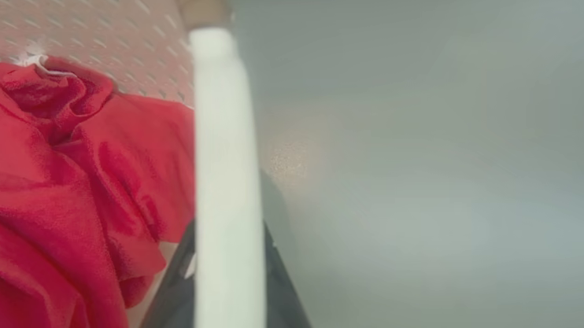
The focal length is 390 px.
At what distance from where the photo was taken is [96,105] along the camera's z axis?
0.583ft

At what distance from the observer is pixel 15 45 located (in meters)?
0.176

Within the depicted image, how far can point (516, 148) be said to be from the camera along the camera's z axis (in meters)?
0.273

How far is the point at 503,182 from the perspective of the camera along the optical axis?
269 mm
